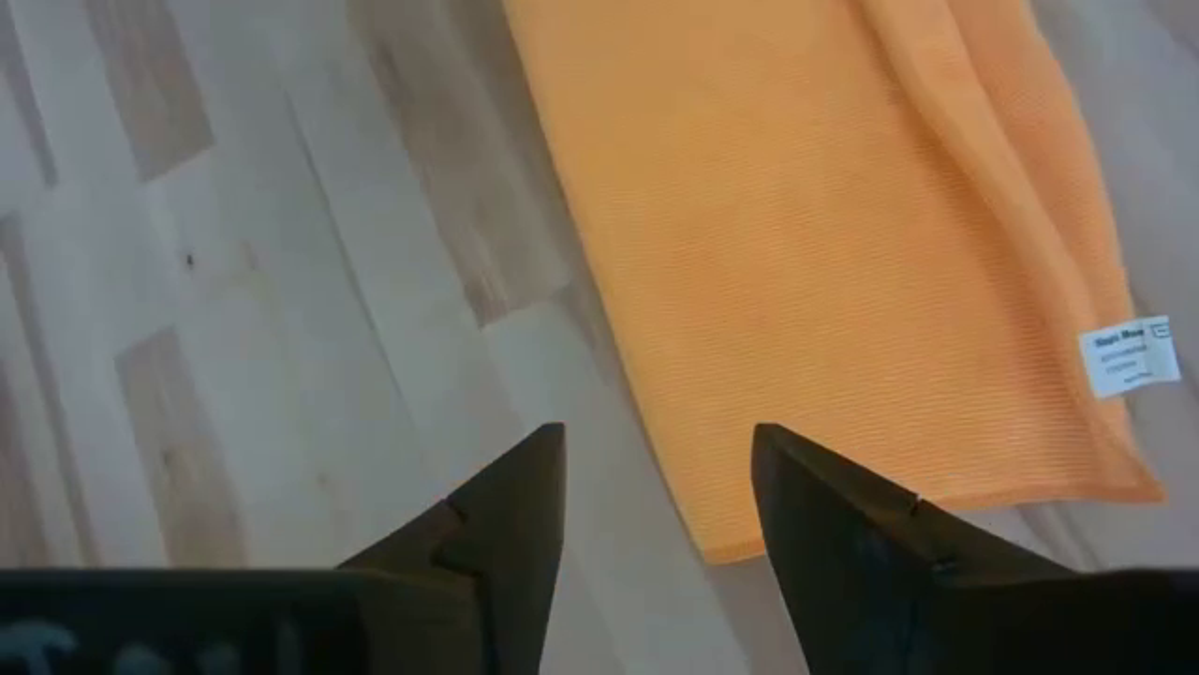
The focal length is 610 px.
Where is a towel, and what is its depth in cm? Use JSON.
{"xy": [827, 165], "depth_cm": 23.5}
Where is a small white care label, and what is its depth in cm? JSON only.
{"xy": [1130, 359], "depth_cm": 20.3}
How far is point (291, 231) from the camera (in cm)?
28.3
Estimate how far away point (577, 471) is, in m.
0.246
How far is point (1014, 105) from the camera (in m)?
0.223
